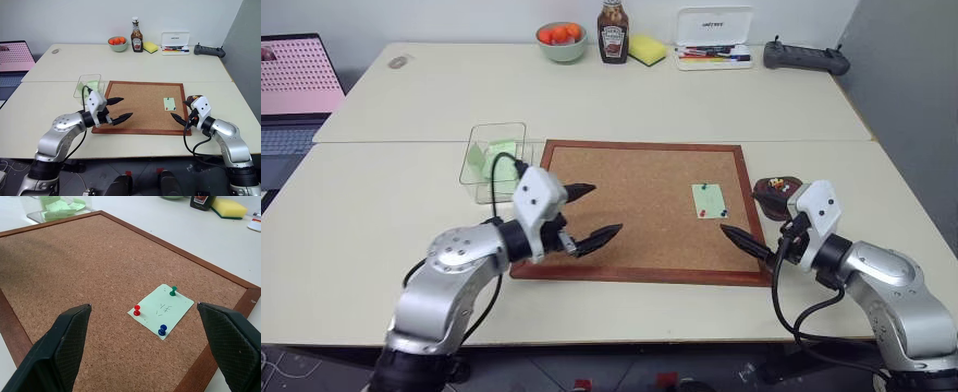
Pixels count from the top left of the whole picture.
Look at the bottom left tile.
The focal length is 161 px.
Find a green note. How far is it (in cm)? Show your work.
Pixel: (160, 309)
Edge pixels: (147, 296), (178, 322)
Apparent span = √((178 − 147)² + (322 − 296)²) = 40 px
Real span ≈ 5.0 cm
Depth = focal length × real span ÷ apparent span = 161 × 5.0 ÷ 40 = 20.1 cm
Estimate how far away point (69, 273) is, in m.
0.228
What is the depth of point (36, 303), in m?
0.186
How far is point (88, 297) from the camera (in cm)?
19.9
